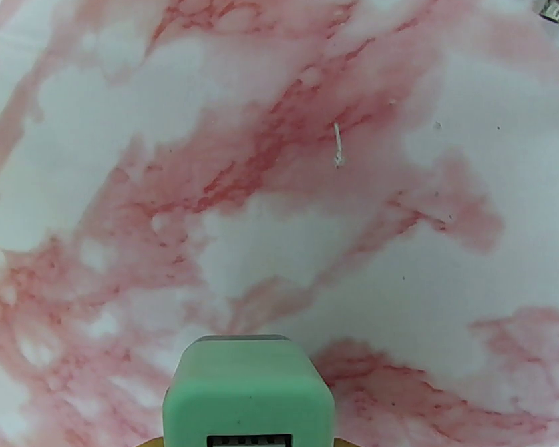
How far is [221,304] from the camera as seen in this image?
12.2cm

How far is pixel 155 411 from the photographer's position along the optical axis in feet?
0.45

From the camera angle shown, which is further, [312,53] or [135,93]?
[135,93]

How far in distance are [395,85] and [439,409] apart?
0.253ft

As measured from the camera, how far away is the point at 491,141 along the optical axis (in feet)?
0.29

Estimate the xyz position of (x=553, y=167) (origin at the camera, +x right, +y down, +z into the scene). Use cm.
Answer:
(6.0, -1.3, 8.4)

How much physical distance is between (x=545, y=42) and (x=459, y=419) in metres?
0.09

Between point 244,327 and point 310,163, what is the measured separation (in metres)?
0.05

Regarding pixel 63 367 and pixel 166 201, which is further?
pixel 63 367

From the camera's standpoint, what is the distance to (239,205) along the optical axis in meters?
0.12

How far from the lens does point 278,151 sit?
112 millimetres

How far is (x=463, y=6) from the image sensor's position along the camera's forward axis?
8.9cm

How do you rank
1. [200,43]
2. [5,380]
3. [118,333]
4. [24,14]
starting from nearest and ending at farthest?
[200,43], [118,333], [24,14], [5,380]

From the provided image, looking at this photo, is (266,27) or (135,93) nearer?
(266,27)

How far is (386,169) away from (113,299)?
0.316ft

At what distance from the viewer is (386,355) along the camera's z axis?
0.10m

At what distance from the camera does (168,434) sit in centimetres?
5.9

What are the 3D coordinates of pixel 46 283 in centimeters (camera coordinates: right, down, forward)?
(-9.1, 2.3, 15.8)

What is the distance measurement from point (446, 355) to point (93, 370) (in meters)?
0.12

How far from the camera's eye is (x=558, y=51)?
8.0 cm

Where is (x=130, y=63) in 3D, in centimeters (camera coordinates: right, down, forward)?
(-4.7, -5.2, 13.3)

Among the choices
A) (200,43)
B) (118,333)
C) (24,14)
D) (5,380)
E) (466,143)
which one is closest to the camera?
(466,143)

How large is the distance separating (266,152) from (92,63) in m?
0.08
